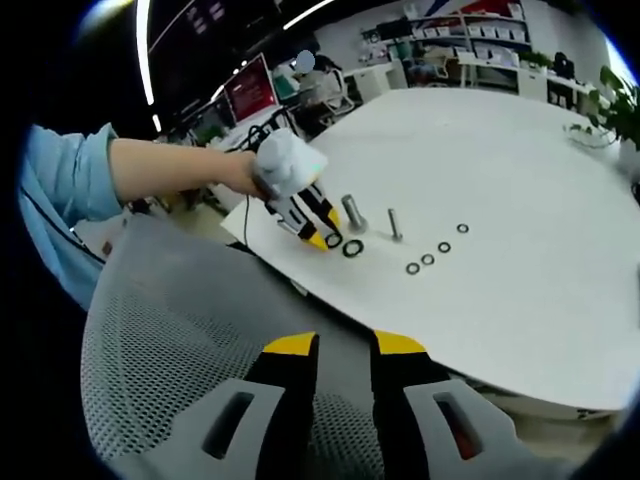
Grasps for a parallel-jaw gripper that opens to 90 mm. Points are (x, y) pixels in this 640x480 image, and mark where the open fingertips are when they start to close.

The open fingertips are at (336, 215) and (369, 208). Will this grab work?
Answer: Yes

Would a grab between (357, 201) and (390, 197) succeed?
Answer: No

